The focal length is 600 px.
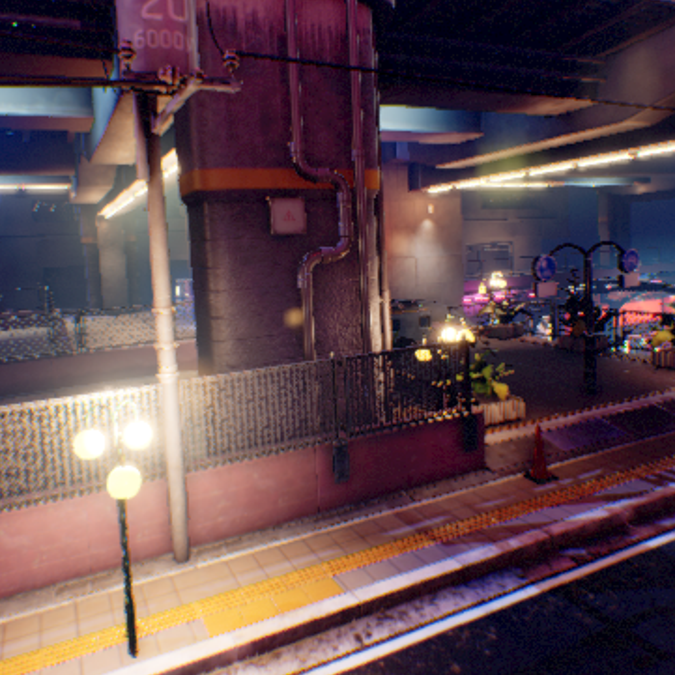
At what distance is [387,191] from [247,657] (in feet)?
85.7

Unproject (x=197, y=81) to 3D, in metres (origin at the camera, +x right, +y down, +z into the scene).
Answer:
(-1.16, -2.13, 4.77)

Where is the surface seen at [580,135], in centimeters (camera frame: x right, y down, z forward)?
(797, -669, 1904)

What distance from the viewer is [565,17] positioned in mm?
15091

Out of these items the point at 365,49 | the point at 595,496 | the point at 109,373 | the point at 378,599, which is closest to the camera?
the point at 378,599

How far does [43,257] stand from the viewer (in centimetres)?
4587

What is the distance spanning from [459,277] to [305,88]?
946 inches

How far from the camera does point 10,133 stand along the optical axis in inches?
988

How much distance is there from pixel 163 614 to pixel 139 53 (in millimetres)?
5840

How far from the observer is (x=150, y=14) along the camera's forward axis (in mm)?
5655

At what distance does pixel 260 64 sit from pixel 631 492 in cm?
855

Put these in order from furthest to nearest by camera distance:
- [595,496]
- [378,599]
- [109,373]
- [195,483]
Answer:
[109,373] → [595,496] → [195,483] → [378,599]

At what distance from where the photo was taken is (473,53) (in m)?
15.7

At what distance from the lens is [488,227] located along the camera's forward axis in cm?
6426

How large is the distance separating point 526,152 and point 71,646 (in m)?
21.4

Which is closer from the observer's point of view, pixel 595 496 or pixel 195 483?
pixel 195 483

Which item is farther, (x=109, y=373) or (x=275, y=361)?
(x=109, y=373)

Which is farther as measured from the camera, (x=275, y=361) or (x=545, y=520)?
(x=275, y=361)

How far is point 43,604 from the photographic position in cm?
700

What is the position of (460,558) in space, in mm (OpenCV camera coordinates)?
(1489, 2611, 7467)

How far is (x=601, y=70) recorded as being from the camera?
17509mm

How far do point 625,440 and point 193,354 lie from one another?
12.3 metres

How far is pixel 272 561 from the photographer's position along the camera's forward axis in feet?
25.0
